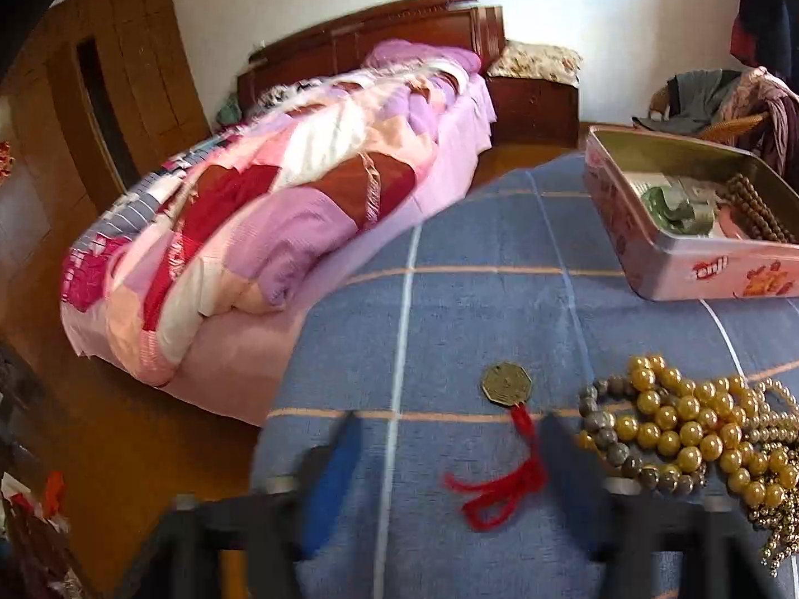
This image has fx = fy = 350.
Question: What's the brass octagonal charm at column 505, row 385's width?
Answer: I'd say 2.4 cm.

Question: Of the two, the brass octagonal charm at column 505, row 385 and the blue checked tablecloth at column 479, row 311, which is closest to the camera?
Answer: The brass octagonal charm is nearer the lens.

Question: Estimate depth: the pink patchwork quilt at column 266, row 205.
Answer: About 41.6 cm from the camera.

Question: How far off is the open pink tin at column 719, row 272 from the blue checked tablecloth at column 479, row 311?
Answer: Looks like 14.5 cm.

